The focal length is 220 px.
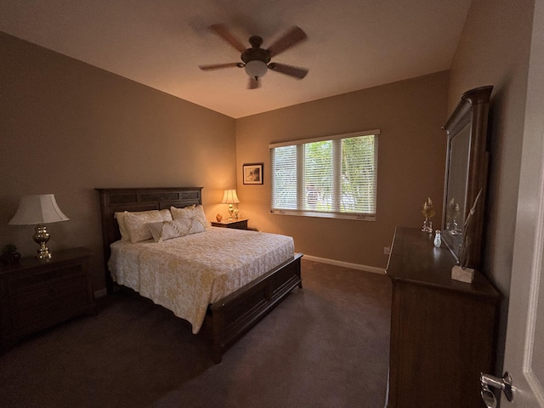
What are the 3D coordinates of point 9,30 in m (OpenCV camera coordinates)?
(-2.51, -1.66, 2.12)

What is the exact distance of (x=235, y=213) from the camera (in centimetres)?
473

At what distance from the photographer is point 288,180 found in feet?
14.2

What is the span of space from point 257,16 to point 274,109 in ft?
7.75

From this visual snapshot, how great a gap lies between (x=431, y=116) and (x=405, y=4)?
162cm

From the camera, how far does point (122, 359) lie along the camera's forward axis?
1.81 m

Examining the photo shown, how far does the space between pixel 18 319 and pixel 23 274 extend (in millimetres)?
388

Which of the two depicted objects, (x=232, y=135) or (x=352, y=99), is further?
(x=232, y=135)

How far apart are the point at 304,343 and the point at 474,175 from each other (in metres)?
1.82

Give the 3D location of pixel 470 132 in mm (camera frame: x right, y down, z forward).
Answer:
(1174, -425, 1309)

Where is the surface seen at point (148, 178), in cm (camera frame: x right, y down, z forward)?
(-189, -40, 339)

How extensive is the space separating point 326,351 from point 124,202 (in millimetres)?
3038

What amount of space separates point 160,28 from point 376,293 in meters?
3.79

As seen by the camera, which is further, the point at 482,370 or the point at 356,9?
the point at 356,9

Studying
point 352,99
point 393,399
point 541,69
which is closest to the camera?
point 541,69

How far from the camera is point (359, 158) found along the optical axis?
11.7 ft

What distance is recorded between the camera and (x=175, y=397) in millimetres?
1495

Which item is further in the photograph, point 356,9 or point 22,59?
point 22,59

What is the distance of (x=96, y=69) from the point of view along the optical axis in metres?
2.77

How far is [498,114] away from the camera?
1199mm

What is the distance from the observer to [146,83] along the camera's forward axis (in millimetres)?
3223

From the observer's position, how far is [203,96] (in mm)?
3676

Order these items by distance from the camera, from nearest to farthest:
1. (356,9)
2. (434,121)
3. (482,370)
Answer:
(482,370), (356,9), (434,121)
